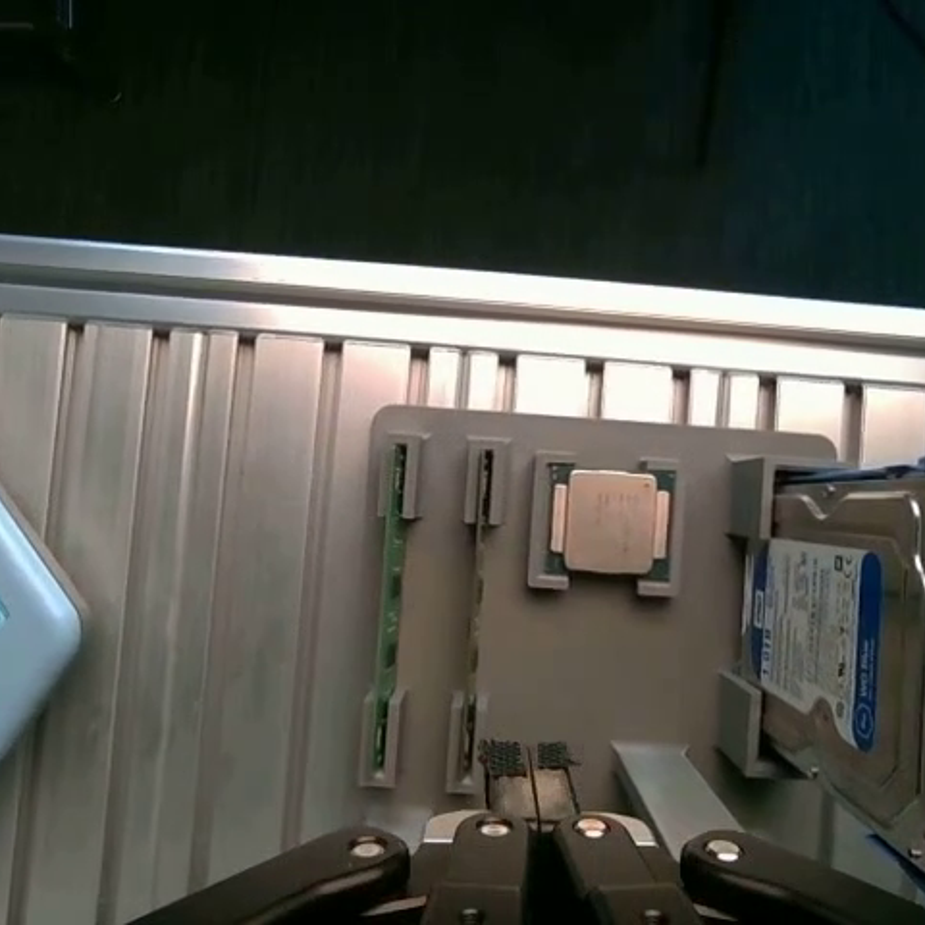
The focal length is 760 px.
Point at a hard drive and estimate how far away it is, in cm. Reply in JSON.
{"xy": [891, 683], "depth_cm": 21.0}
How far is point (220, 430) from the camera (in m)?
0.347
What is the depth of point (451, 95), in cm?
123.3
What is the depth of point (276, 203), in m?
1.211
